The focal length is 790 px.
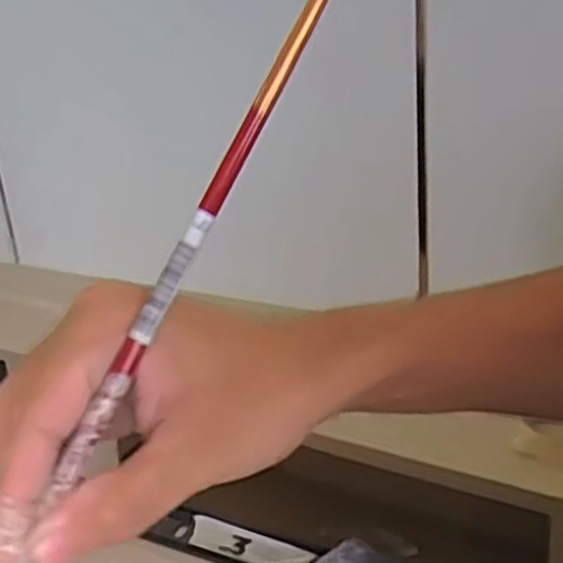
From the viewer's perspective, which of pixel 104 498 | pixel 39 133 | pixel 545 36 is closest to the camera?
pixel 104 498

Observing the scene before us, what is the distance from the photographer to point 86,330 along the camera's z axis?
9.49 inches

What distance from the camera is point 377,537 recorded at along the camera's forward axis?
1031 mm

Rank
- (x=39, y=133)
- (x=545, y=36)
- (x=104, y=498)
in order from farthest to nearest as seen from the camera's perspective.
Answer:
(x=39, y=133), (x=545, y=36), (x=104, y=498)

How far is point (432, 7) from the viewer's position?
0.691 m

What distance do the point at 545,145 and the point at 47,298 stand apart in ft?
2.357

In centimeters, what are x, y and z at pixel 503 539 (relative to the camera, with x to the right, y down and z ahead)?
(28.7, 33.6, 102.4)

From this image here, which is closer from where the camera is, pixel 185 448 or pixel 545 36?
pixel 185 448

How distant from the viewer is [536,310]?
1.140 feet

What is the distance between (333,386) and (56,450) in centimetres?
9.9

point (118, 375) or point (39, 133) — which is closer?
point (118, 375)

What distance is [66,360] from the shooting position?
0.774 ft

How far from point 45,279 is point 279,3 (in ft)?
2.087

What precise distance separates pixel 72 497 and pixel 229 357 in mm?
69

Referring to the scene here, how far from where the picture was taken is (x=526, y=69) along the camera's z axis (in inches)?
27.26

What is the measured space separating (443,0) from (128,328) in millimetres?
533

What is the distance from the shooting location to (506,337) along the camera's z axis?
0.336 m

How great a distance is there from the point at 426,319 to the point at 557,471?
39.4 centimetres

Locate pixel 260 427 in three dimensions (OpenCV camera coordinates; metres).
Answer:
(-0.007, 0.049, 0.262)

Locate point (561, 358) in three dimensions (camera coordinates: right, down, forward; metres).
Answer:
(0.121, 0.034, 0.353)

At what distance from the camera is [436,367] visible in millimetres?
309

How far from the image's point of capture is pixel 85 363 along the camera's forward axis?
0.237 meters
